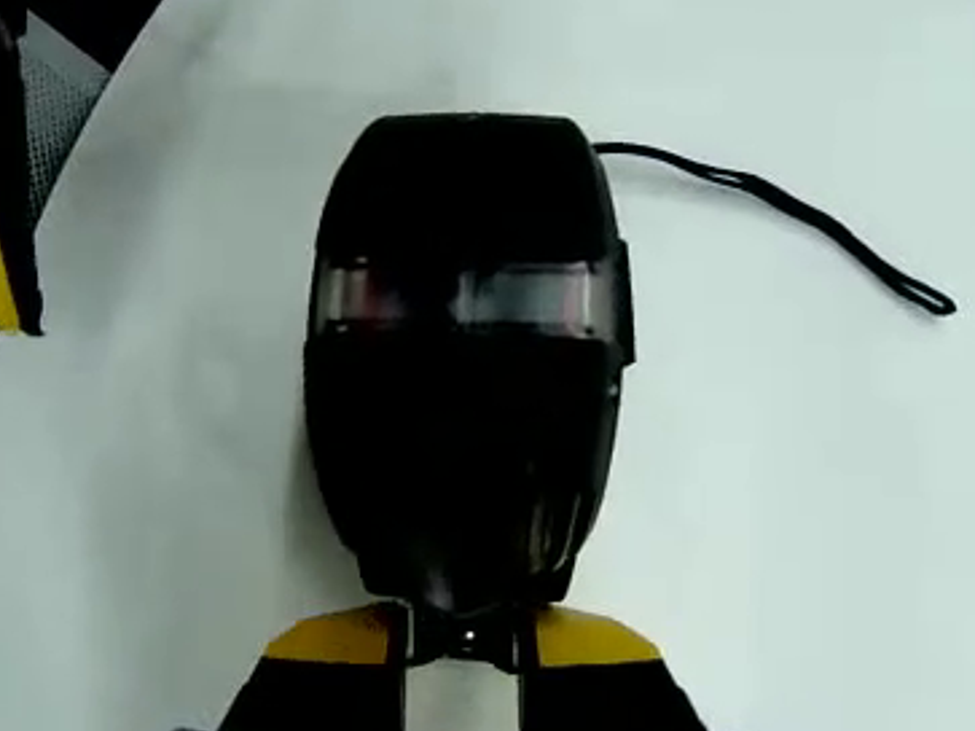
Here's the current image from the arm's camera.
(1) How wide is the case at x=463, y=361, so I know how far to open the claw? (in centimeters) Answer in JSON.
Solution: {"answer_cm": 4.0}
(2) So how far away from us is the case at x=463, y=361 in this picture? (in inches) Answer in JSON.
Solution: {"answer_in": 2.6}
